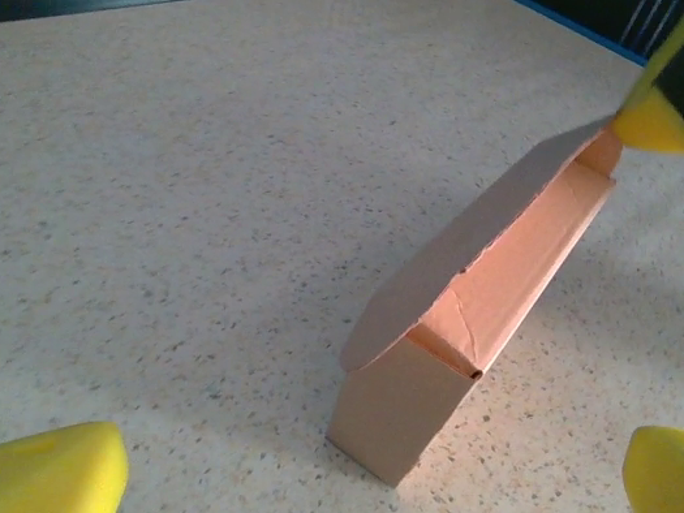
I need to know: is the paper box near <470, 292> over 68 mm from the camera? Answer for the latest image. yes
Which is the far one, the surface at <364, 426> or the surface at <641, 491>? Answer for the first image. the surface at <364, 426>
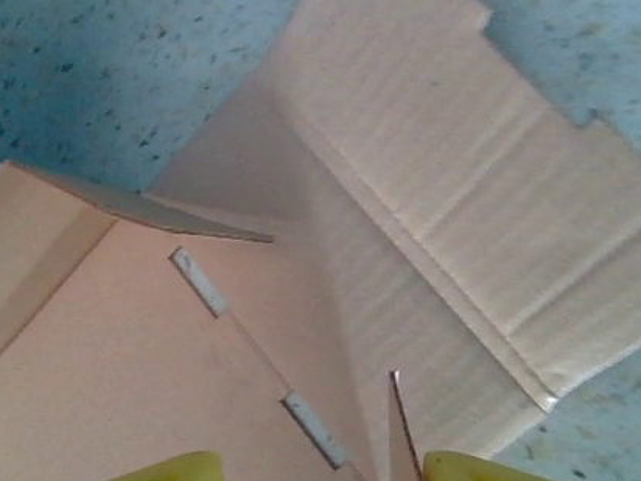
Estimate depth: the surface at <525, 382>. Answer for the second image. 125 mm
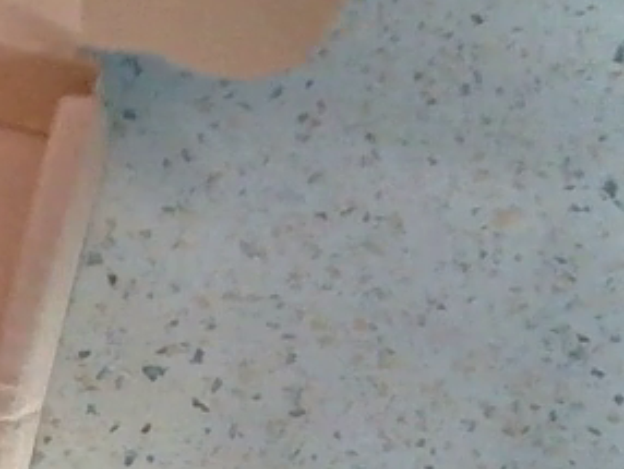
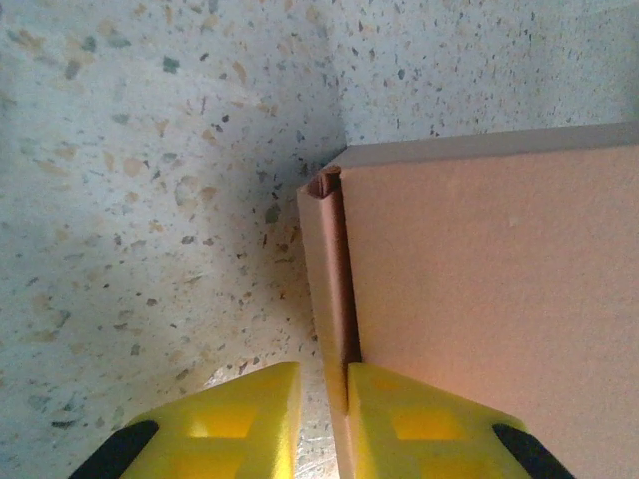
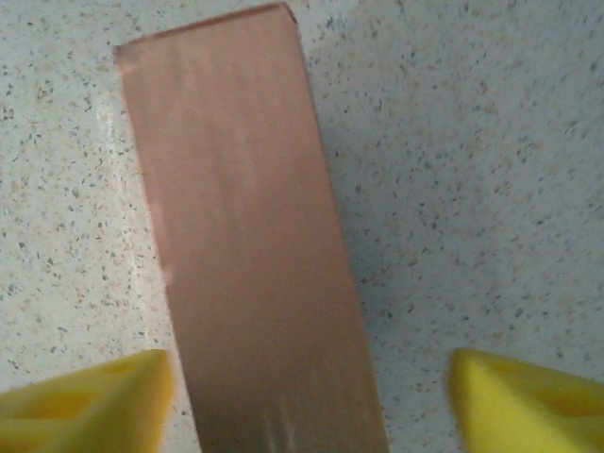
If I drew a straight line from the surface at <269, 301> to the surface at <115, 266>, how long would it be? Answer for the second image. 44 mm
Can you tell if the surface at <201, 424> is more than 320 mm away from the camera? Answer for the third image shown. no
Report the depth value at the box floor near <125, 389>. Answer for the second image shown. 156 mm
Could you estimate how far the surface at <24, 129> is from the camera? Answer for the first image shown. 365 mm
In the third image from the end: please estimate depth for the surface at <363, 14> 196 mm
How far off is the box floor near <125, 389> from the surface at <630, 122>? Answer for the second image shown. 132 mm
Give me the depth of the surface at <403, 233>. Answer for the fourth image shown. 86 mm
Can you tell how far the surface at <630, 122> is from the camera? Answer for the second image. 119 mm
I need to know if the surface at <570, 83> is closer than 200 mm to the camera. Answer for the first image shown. no
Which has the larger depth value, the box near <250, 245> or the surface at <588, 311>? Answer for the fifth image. the surface at <588, 311>
